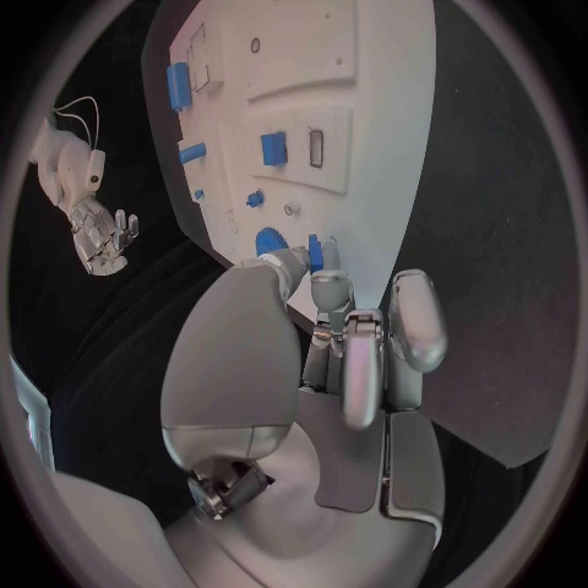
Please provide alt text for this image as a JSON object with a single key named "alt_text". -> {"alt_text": "Wrist-camera view of a grey robotic hand working over a white surface with blue parts, with another robotic hand at the left."}
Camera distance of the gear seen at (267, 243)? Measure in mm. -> approximately 202 millimeters
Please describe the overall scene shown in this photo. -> A grey robotic hand reaches towards a white work surface that holds pale boards and several blue parts, including a toothed wheel and blocks. A second robotic hand is visible on the left against a dark background. The view is framed by the rounded, dark border of a wide-angle lens.
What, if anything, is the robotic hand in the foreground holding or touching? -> The hand appears to be holding a small blue object between its thumb and a finger.
